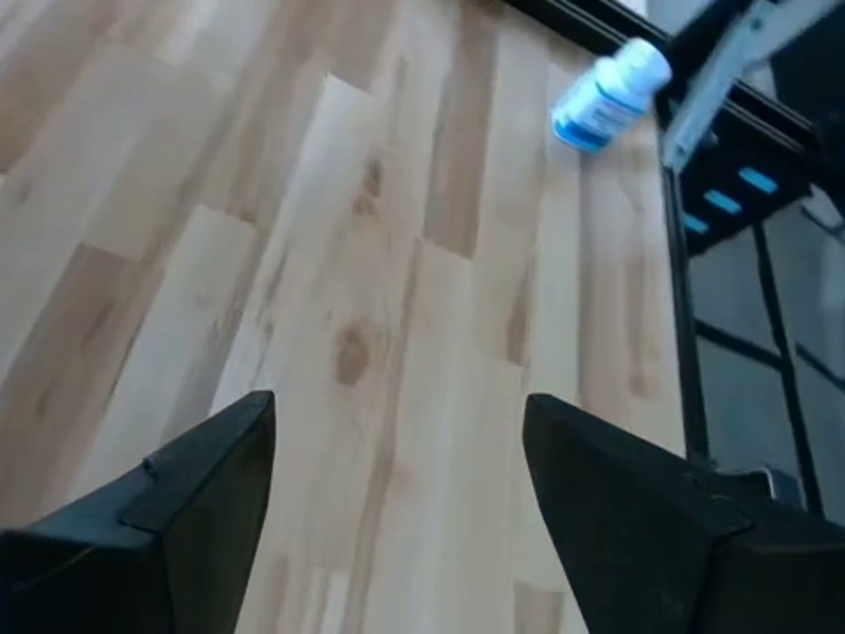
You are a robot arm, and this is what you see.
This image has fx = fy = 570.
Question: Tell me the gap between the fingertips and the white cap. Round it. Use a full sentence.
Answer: Right now, the white cap is 42 centimeters from the gripper tips.

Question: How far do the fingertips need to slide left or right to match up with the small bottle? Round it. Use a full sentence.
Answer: The left/right displacement of the small bottle relative to the tool tip is 18 centimeters right.

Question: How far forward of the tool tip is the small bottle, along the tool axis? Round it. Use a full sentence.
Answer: To be level with the small bottle, the gripper must still advance 37 centimeters.

